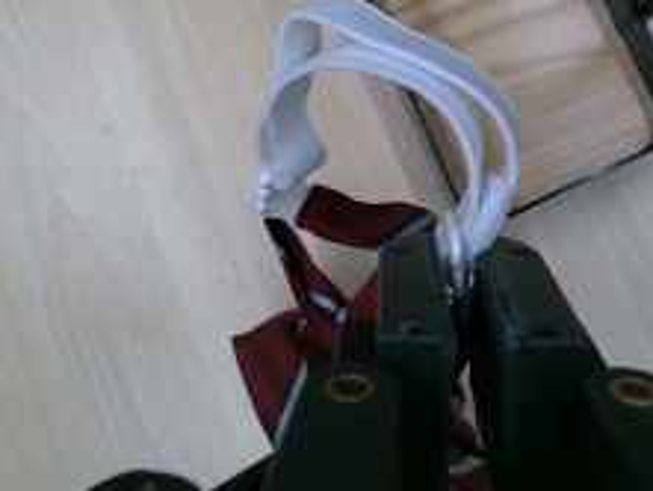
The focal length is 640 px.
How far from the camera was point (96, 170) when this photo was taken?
0.965 feet

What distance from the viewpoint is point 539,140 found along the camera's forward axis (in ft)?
0.86

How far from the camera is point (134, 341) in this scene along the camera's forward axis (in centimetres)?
28.8

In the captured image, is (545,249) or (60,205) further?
(60,205)

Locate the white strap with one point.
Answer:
(385, 45)

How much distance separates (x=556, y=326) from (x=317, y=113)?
0.22m

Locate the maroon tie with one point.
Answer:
(282, 359)

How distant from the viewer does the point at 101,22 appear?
29.8 centimetres

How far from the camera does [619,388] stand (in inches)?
2.69

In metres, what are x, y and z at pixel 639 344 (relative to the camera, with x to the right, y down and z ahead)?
(0.135, 0.043, 0.264)

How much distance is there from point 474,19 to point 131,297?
191 millimetres

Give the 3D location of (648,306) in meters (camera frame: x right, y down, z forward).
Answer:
(0.139, 0.026, 0.265)

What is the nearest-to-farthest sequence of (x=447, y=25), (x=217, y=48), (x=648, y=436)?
(x=648, y=436)
(x=447, y=25)
(x=217, y=48)

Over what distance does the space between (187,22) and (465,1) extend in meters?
0.12

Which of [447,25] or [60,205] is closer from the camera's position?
[447,25]

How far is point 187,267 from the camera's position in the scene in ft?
0.94

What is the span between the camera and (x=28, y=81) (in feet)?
0.98

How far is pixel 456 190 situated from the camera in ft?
0.87

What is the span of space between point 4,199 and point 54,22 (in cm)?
8.3
